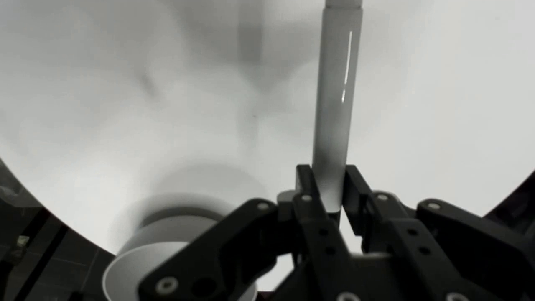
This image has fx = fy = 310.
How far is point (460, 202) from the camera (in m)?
0.389
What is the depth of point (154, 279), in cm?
8.4
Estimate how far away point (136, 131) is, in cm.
30.0
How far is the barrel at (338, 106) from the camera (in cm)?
14.6
